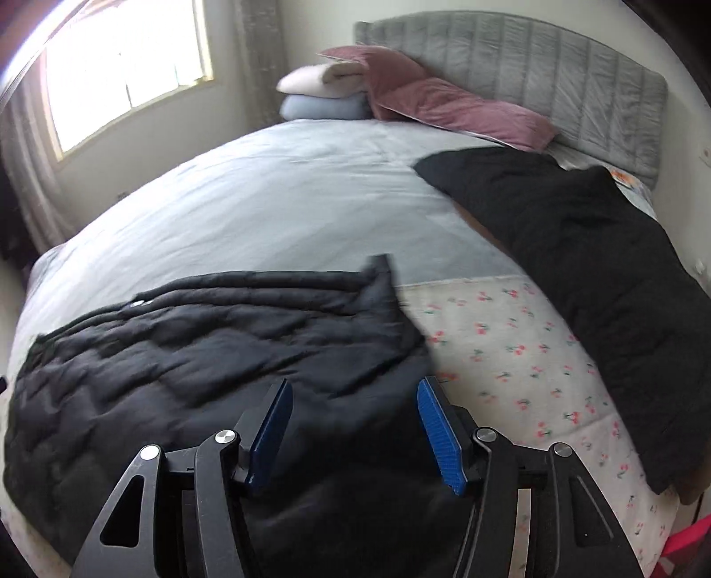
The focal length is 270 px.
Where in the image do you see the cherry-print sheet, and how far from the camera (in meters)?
[511,347], 0.230 meters

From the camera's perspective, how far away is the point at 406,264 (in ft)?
1.048

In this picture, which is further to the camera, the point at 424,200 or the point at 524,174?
the point at 424,200

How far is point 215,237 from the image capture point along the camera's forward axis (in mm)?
418

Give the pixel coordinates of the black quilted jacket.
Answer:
(200, 347)

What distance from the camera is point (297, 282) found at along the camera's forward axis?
22.7 centimetres

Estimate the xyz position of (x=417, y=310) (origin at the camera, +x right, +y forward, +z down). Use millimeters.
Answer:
(60, 273, -2)

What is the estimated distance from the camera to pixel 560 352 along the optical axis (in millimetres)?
217

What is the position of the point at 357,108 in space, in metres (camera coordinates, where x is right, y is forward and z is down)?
(-0.004, 0.970, -0.893)

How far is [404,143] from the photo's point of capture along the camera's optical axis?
2.250ft

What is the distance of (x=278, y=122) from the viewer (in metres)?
1.797

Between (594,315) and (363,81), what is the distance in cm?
124.9

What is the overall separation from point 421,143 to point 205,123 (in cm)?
181.5

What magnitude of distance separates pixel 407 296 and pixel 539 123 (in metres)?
0.974

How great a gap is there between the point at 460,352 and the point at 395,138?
0.769 metres

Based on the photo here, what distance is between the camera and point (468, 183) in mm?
323

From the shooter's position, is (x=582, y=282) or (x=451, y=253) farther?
(x=451, y=253)

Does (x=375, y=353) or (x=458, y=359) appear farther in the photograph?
(x=458, y=359)

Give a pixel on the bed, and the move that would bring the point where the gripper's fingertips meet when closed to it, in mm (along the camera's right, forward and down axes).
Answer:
(289, 200), offset (-128, 342, -242)

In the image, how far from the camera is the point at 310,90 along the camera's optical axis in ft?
3.146
